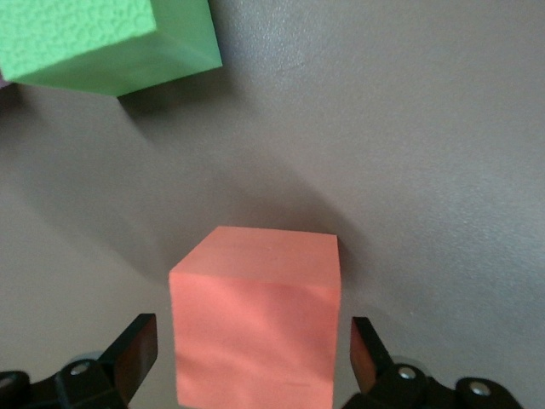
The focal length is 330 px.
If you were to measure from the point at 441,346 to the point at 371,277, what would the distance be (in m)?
0.053

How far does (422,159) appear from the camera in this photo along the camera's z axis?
0.498ft

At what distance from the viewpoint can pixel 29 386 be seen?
0.100m

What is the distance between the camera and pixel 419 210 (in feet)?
0.516

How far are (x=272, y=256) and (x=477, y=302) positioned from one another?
0.359ft

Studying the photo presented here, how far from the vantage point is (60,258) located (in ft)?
0.656

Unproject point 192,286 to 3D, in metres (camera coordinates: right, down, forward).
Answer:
(-0.030, 0.028, 0.118)

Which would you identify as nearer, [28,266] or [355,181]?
[355,181]

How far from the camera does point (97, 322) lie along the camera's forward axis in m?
0.207

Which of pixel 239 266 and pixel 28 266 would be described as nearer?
pixel 239 266

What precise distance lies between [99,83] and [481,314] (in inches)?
8.27

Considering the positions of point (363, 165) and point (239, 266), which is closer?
point (239, 266)

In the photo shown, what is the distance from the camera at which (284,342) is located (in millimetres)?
117

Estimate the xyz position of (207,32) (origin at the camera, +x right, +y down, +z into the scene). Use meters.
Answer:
(-0.030, -0.076, 0.143)

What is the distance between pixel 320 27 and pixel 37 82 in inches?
4.54

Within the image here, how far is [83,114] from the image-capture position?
0.175 meters

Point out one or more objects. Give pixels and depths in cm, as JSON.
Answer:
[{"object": "orange block", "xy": [256, 327], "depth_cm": 11.7}]

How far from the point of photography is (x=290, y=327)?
115 mm
